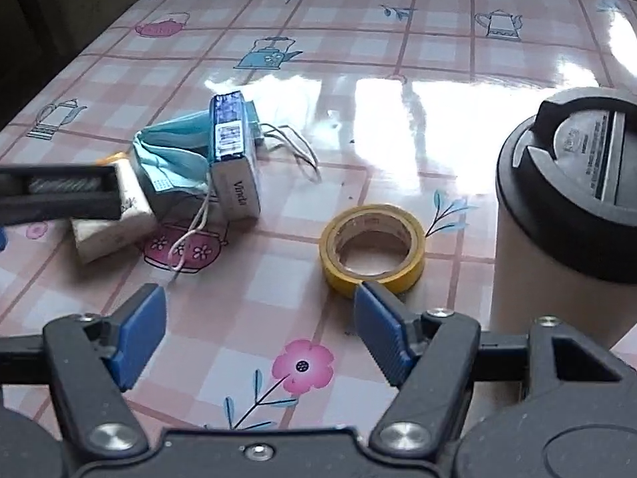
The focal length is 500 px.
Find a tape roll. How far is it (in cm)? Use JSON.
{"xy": [391, 220], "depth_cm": 28.2}
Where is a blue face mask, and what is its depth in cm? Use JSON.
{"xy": [169, 151], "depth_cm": 35.6}
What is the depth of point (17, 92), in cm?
137.7
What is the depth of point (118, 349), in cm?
9.3
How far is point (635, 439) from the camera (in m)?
0.04
